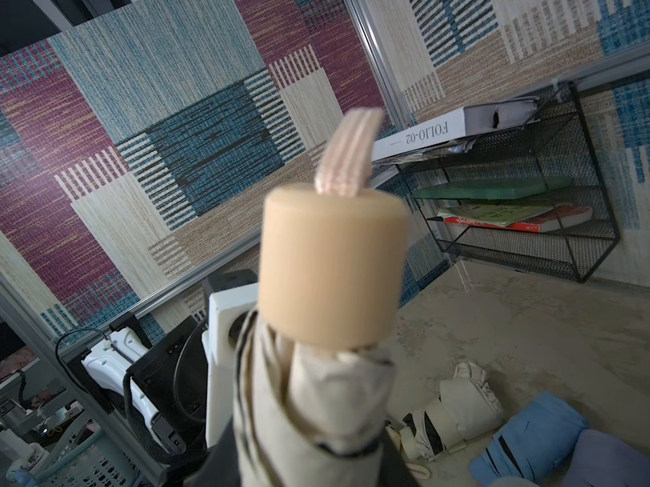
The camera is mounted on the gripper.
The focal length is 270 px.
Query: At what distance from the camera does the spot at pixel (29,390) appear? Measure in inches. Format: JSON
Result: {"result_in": 25.8}
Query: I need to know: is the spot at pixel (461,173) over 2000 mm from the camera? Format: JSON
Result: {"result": false}
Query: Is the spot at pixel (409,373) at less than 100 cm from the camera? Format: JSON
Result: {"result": true}
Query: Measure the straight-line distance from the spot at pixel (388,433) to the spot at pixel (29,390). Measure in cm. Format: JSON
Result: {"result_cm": 102.7}
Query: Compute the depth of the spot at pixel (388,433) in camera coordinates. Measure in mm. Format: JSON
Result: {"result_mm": 71}
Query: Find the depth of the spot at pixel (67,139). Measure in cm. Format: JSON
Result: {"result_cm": 54.4}
